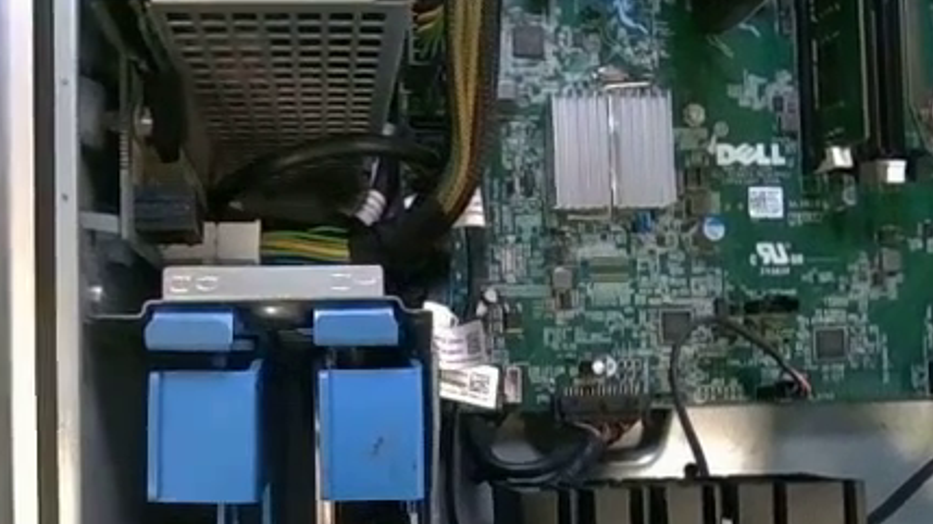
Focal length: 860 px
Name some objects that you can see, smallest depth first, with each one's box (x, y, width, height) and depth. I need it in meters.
- black cable bundle: [207, 133, 232, 82], 0.232 m
- black cable bundle: [457, 413, 150, 72], 0.302 m
- silver heat sink: [548, 87, 131, 126], 0.307 m

